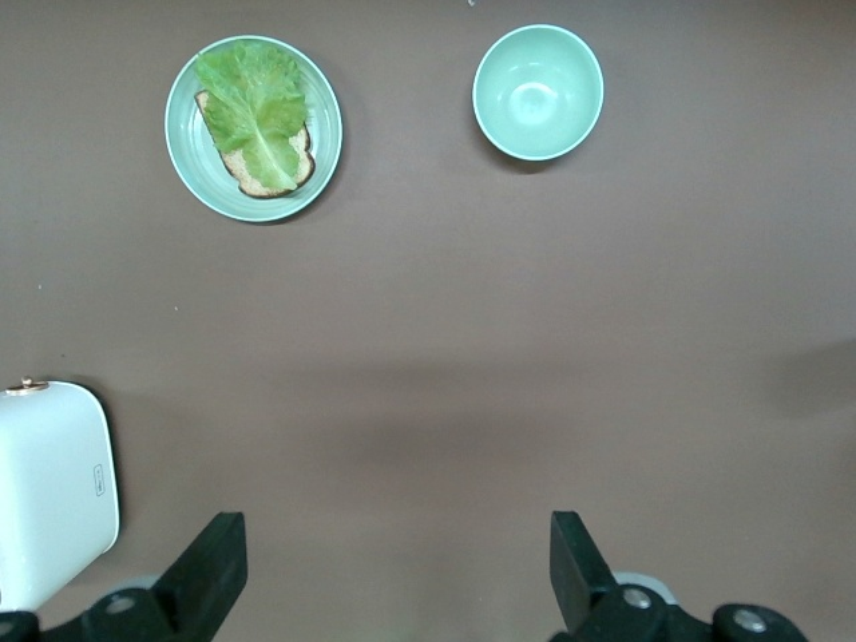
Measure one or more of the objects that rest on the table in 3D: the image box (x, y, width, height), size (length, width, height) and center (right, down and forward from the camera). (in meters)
mint green bowl: [472, 24, 131, 136], [0.134, 0.130, 0.042], [0.118, -0.245, 0.568] m
light green plate: [165, 35, 177, 187], [0.199, 0.196, 0.021], [-0.198, -0.217, 0.593] m

